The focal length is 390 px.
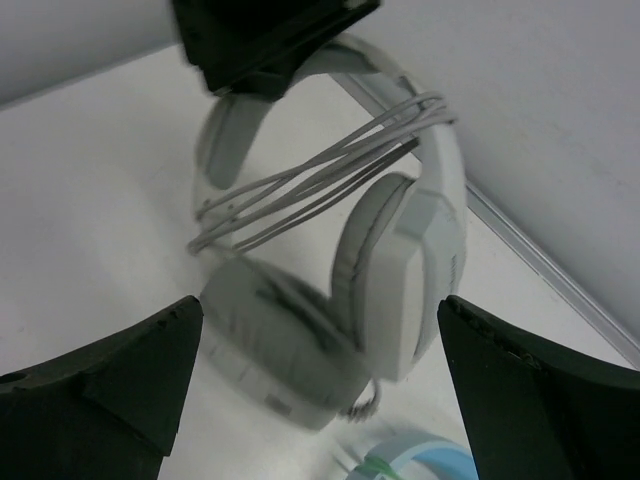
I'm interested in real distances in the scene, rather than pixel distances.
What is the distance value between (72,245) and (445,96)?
534mm

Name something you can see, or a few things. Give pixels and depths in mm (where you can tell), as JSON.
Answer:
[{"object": "cable", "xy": [320, 180]}, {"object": "headphones", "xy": [400, 260], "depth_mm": 179}]

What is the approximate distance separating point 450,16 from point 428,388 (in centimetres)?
47.3

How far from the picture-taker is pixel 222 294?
21.6 cm

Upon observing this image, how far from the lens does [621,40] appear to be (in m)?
0.403

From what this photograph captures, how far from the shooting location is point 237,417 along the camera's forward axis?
0.394m

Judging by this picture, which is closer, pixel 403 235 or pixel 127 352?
pixel 127 352

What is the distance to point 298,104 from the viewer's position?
0.584 meters

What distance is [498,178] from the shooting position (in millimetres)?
597

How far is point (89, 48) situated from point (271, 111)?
321 millimetres

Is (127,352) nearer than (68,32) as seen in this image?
Yes

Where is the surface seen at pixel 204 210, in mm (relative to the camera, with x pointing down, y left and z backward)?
(-23, 86, -282)

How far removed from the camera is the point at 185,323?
12.9cm

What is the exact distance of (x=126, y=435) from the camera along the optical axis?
9.0 cm

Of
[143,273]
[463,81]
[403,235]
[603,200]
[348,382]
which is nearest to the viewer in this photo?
[403,235]

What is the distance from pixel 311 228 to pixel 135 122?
27.2 cm

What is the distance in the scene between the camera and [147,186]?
479 millimetres

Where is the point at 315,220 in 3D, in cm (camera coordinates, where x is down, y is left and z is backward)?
(-2.8, 1.2, -50.6)
